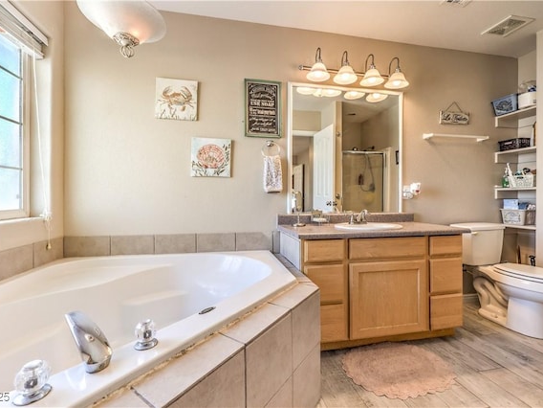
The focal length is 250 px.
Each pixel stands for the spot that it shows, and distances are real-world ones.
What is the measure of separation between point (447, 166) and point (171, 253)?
8.41 feet

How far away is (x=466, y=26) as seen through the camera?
2.12 metres

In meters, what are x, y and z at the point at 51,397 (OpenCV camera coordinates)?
(-0.48, 0.42, 0.53)

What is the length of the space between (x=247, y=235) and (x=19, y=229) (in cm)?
137

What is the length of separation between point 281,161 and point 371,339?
1.43 meters

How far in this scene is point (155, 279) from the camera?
1620mm

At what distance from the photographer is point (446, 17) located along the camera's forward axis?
6.61ft

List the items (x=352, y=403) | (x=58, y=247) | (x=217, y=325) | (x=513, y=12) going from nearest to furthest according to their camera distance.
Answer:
(x=217, y=325) → (x=352, y=403) → (x=58, y=247) → (x=513, y=12)

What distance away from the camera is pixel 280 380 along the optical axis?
3.22ft

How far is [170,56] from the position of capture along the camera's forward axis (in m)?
1.86

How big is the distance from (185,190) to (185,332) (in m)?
1.28

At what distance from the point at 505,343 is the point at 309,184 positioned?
175 cm

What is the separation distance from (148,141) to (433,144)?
247cm

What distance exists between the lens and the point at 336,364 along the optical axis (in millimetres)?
1580

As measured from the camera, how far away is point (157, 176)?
1.85m

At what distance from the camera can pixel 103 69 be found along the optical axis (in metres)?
1.75

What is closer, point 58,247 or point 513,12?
point 58,247

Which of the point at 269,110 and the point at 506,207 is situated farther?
the point at 506,207

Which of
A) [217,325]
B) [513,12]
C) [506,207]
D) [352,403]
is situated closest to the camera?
[217,325]

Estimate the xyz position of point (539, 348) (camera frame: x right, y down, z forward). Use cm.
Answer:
(179, 96, 178)

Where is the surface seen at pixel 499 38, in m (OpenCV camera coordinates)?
(1.97, -1.43, 2.29)

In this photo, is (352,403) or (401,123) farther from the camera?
(401,123)

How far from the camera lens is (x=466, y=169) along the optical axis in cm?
248
